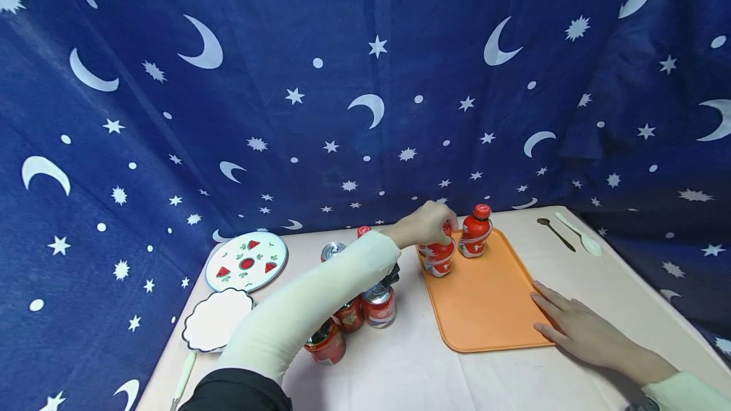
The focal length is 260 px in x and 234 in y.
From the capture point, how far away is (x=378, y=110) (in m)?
0.446

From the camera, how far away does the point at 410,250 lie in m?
0.673

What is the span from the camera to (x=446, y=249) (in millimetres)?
530

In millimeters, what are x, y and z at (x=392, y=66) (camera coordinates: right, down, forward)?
(50, -230, 394)

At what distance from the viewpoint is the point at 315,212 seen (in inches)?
26.06

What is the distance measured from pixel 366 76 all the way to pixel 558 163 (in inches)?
19.54

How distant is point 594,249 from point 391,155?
1.763ft

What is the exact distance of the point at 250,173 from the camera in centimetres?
54.4

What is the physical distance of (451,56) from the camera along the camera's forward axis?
39.5 centimetres

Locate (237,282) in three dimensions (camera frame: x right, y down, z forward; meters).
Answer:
(-0.297, 0.207, 0.648)

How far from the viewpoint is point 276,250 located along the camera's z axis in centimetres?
71.3

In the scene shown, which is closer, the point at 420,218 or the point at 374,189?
the point at 420,218

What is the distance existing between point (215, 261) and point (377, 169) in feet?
1.680

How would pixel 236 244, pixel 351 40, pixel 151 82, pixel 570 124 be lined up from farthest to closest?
pixel 236 244 > pixel 570 124 > pixel 151 82 > pixel 351 40

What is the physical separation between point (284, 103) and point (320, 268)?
0.946 ft

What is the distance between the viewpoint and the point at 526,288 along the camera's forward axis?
558 mm

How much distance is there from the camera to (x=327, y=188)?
584 millimetres

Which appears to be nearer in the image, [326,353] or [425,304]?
[326,353]

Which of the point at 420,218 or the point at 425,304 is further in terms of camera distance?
the point at 425,304

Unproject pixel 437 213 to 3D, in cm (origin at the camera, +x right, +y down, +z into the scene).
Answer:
(13.0, 1.4, 43.5)

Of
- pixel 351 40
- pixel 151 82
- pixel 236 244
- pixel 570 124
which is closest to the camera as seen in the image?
pixel 351 40

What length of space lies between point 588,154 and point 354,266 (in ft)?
1.876

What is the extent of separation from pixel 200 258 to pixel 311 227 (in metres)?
0.305
